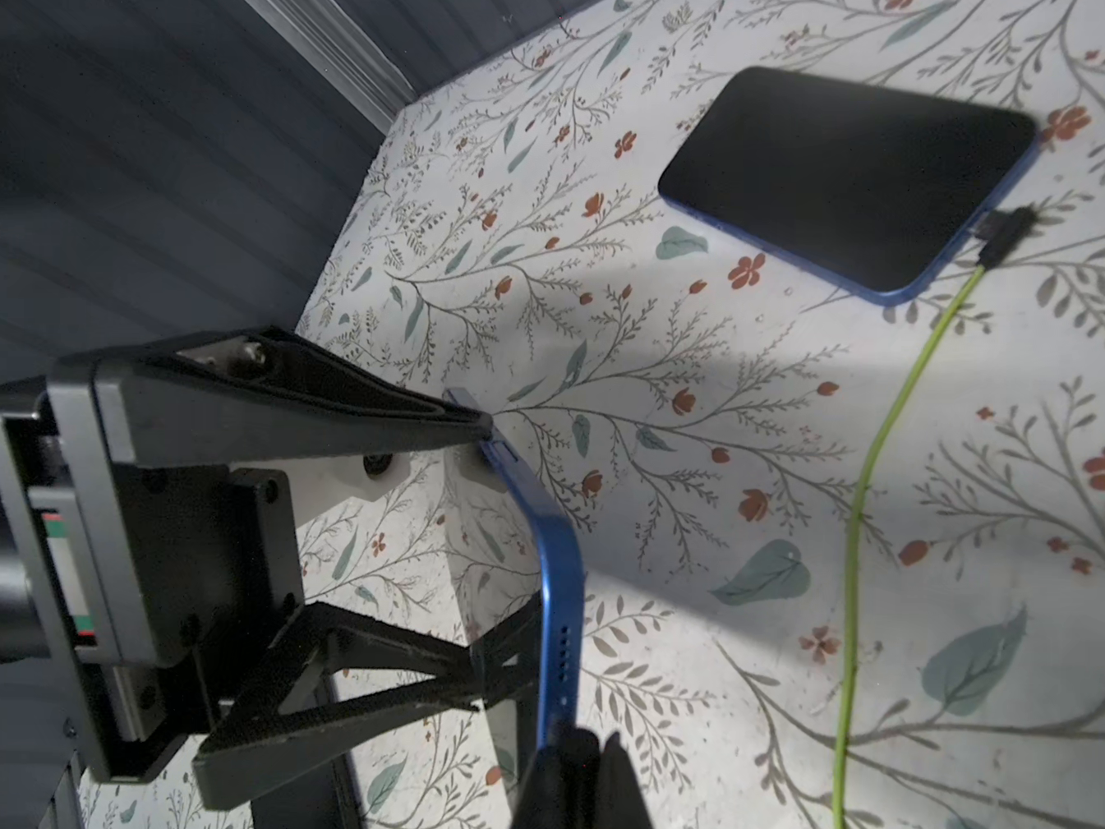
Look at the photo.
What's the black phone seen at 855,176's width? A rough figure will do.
8 cm
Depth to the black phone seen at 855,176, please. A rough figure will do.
22 cm
